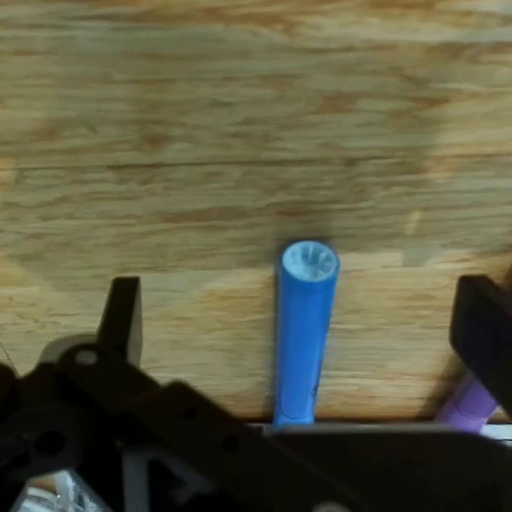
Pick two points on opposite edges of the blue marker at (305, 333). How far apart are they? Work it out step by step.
Actual span ≈ 1.8 cm
Opposite edges: (275, 332), (326, 334)
Apparent span = √((326 − 275)² + (334 − 332)²) = 51 px
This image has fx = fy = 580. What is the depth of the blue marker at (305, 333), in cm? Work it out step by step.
Depth = focal length × actual span ÷ apparent span = 580 × 1.8 ÷ 51 = 20.5 cm
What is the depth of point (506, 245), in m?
0.180
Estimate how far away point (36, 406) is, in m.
0.110
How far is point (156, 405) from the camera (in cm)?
9.3
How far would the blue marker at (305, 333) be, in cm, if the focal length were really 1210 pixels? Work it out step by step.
Depth = focal length × actual span ÷ apparent span = 1210 × 1.8 ÷ 51 = 42.7 cm
